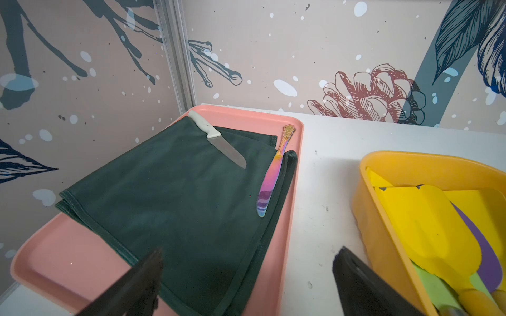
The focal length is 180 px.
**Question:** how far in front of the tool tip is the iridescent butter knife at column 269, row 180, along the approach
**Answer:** 6.2 inches

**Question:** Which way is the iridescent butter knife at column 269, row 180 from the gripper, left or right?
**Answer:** right

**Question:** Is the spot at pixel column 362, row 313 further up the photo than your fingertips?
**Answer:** no

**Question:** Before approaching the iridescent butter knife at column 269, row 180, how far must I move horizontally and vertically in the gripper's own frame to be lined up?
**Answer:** right: 1.1 inches and down: 2.5 inches

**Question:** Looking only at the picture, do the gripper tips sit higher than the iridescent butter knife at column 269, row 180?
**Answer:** no

